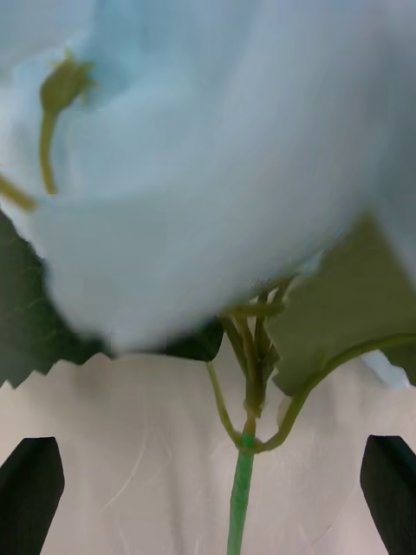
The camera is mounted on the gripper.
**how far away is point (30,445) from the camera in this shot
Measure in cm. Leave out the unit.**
9.2

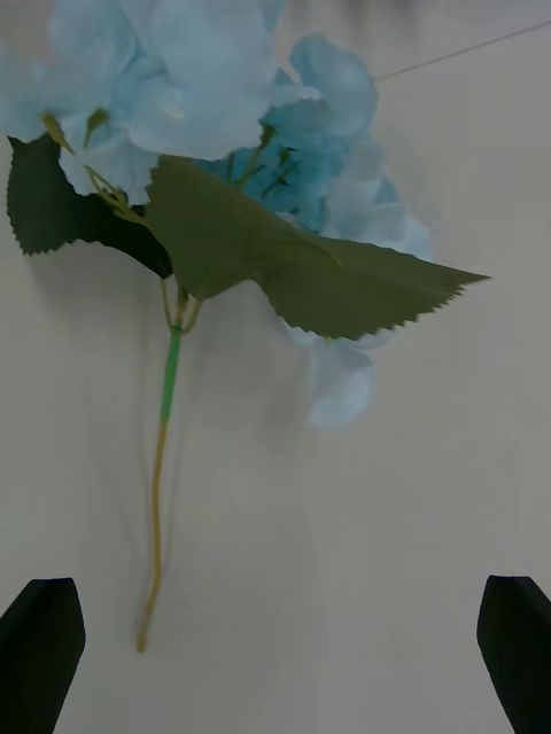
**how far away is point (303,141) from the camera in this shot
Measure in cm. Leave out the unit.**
14.8

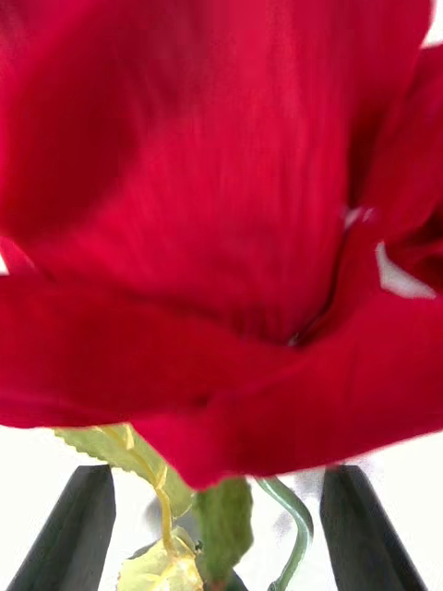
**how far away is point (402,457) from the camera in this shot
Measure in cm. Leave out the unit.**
10.1

